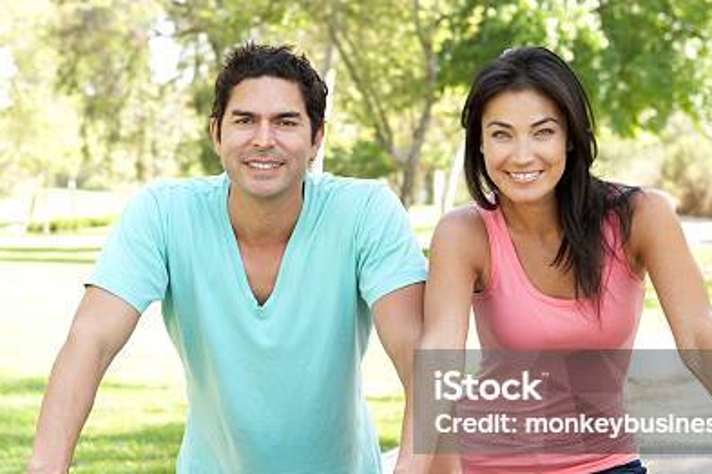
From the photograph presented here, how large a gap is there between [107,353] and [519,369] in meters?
0.87

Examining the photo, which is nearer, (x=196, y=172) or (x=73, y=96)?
(x=73, y=96)

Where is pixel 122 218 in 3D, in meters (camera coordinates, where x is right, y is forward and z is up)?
(-0.50, 3.36, 0.04)

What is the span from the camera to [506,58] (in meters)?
3.25

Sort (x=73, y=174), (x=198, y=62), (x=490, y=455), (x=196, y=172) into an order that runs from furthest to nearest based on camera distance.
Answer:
(x=73, y=174)
(x=196, y=172)
(x=198, y=62)
(x=490, y=455)

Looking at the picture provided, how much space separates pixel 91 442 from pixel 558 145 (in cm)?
781

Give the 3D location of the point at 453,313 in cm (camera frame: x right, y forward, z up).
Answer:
(20, 321, -16)

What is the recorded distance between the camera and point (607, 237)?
3.36 metres

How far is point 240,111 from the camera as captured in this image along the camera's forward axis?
3307mm

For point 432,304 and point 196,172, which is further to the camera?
point 196,172

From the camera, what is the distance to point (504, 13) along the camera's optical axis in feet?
74.9

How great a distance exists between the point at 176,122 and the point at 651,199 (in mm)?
38205

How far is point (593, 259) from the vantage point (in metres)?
3.30

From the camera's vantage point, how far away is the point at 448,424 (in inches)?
128

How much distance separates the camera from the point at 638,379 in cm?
1220

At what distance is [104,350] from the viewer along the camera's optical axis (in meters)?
3.23

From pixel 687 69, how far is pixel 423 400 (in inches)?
840

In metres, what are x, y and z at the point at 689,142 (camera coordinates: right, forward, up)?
(11.05, 52.73, 3.15)

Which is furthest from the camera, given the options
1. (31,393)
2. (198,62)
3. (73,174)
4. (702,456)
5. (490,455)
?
(73,174)

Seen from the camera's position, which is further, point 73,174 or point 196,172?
point 73,174

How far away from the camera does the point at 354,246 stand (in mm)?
3310

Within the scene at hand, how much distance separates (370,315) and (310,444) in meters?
0.31

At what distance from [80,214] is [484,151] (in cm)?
7331
